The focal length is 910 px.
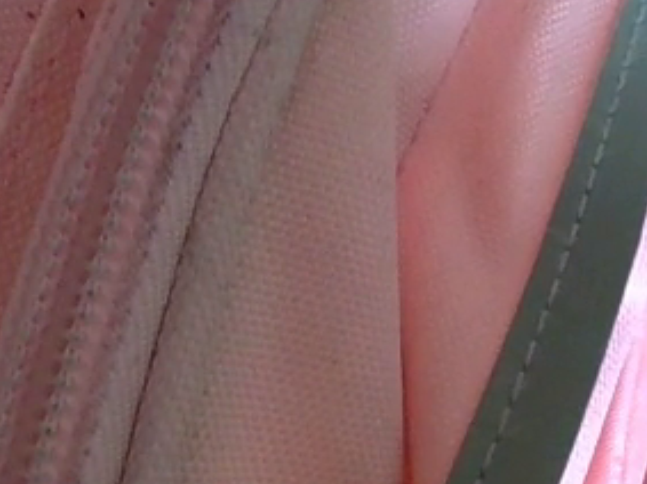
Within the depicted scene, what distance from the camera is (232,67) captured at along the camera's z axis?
0.076 metres

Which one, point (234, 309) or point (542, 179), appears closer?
point (234, 309)

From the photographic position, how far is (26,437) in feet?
0.223

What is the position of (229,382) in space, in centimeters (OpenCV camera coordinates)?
(-0.8, 1.2, 7.6)

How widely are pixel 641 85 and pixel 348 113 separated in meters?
0.037

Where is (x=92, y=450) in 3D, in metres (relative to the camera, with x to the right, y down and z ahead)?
(-0.017, 0.016, 0.068)

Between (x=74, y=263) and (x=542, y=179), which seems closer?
(x=74, y=263)

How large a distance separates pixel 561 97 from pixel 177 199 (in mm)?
47

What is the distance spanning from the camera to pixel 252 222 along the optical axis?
3.05 inches

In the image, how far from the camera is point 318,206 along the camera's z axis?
3.22 inches

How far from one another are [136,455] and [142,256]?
0.050ft

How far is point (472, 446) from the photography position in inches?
3.46

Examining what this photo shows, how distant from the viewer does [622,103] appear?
0.099 meters

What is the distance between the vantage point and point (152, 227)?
0.072 meters

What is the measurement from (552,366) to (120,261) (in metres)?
0.045

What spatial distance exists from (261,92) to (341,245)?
0.015m

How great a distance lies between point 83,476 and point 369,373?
2.9 centimetres

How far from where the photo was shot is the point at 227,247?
7.6 cm

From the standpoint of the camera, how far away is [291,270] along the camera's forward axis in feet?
0.264

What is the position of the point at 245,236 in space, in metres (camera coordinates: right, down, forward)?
(-0.006, 0.000, 0.077)
